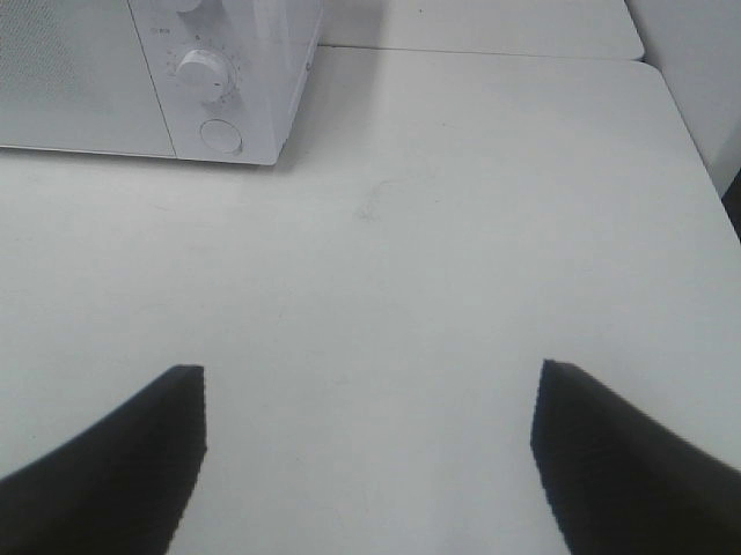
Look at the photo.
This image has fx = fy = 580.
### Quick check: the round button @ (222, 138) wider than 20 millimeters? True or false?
true

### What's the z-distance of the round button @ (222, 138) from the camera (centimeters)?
50.7

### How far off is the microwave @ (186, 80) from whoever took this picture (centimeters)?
44.7

